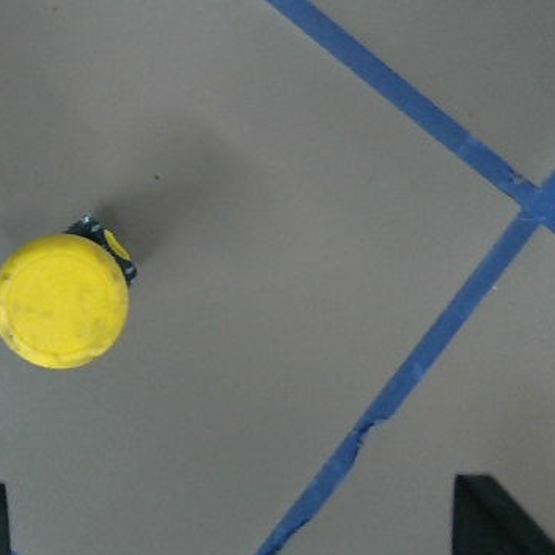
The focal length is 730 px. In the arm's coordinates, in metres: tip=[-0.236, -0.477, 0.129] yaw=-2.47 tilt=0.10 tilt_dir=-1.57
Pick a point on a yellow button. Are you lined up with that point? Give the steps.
Yellow button: pixel (62, 297)
Spot straight below the gripper: (183, 369)
Gap right in the picture ~ -0.039 m
Gap up in the picture ~ 0.038 m
Picture right, in the arm's axes = (cos(yaw), sin(yaw)) = (cos(-2.47), sin(-2.47)) = (-0.783, -0.622)
Picture up, in the arm's axes = (-sin(yaw), cos(yaw)) = (0.622, -0.783)
Move = gap right * picture right + gap up * picture up = -0.039 * (-0.783, -0.622) + 0.038 * (0.622, -0.783) = (0.054, -0.005) m
Target = tip + move = (-0.236, -0.477) + (0.054, -0.005) = (-0.182, -0.482) m
Distance to move = sqrt(0.054**2 + (-0.005)**2) = 0.054 m
Lined up (within 0.02 m)? 0.054 >= 0.02, so no
